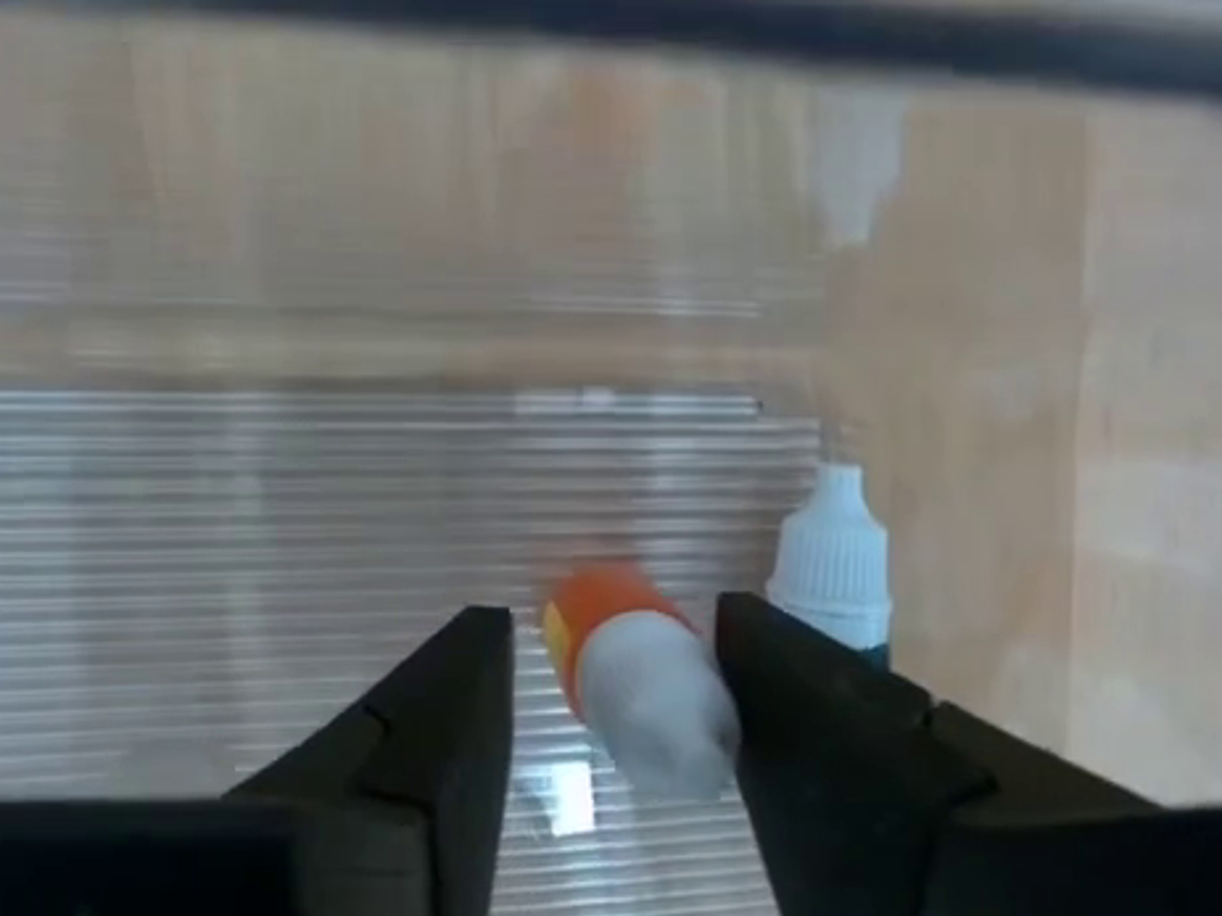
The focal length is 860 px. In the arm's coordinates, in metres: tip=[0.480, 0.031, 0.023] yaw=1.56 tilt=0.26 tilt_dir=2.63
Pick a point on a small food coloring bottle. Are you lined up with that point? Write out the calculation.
Small food coloring bottle: at (629, 692)
Where the gripper would land: (615, 625)
Error right in the picture ≈ -0.002 m
Error up in the picture ≈ -0.003 m
Picture right, in the arm's axes = (cos(yaw), sin(yaw)) = (cos(1.56), sin(1.56)) = (0.011, 1.000)
Picture up, in the arm's axes = (-sin(yaw), cos(yaw)) = (-1.000, 0.011)
Move = error right × picture right + error up × picture up = -0.002 × (0.011, 1.000) + (-0.003) × (-1.000, 0.011) = (0.003, -0.002) m
Target = tip + move = (0.480, 0.031) + (0.003, -0.002) = (0.483, 0.029) m
Length of the move = √(0.003² + (-0.002)²) = 0.004 m
Lined up (within 0.02 m)? 0.004 < 0.02, so yes
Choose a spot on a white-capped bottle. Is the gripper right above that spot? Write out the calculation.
White-capped bottle: at (835, 560)
Where the gripper would land: (615, 625)
Error right in the picture ≈ 0.034 m
Error up in the picture ≈ 0.005 m
Picture right, in the arm's axes = (cos(yaw), sin(yaw)) = (cos(1.56), sin(1.56)) = (0.011, 1.000)
Picture up, in the arm's axes = (-sin(yaw), cos(yaw)) = (-1.000, 0.011)
Move = error right × picture right + error up × picture up = 0.034 × (0.011, 1.000) + 0.005 × (-1.000, 0.011) = (-0.005, 0.034) m
Target = tip + move = (0.480, 0.031) + (-0.005, 0.034) = (0.475, 0.065) m
Length of the move = √((-0.005)² + 0.034²) = 0.034 m
Lined up (within 0.02 m)? 0.034 ≥ 0.02, so no
